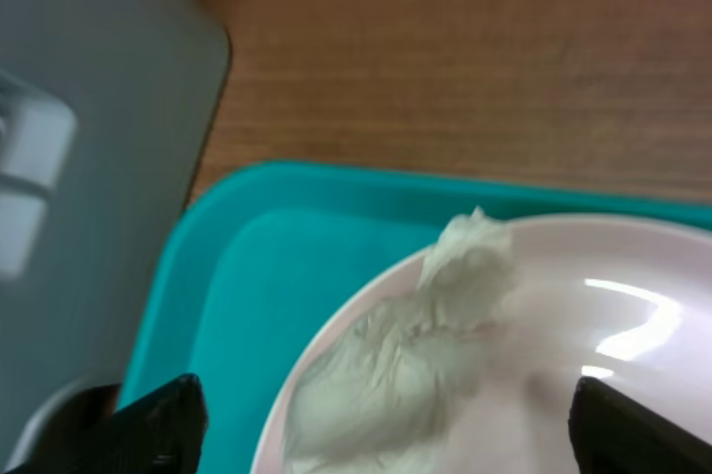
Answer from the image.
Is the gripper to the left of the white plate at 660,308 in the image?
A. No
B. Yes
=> B. Yes
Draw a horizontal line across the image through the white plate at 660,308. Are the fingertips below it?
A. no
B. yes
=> B. yes
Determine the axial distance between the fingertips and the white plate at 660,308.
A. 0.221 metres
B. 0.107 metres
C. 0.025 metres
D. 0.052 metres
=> C. 0.025 metres
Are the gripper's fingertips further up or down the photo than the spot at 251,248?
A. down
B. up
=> A. down
